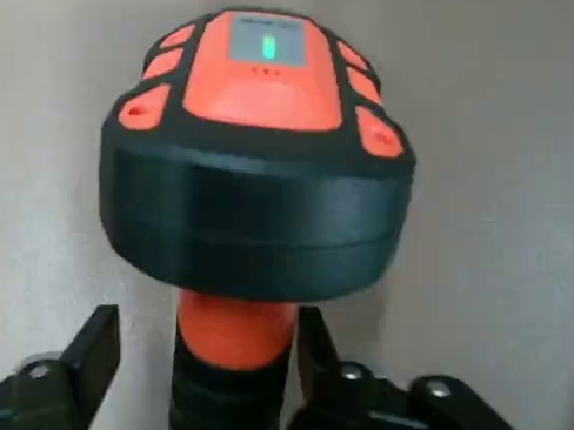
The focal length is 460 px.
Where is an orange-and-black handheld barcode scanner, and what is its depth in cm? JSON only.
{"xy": [258, 163], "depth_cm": 8.1}
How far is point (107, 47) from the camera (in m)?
0.168
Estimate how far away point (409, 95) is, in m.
0.166
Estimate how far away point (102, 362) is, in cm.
12.7
